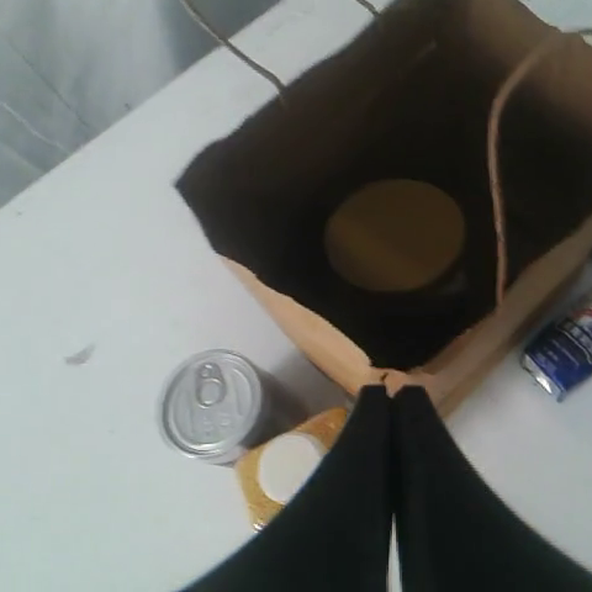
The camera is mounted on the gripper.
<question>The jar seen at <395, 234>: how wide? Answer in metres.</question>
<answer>0.093 metres</answer>
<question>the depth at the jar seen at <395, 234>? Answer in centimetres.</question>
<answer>The jar seen at <395, 234> sits about 39.4 centimetres away.</answer>
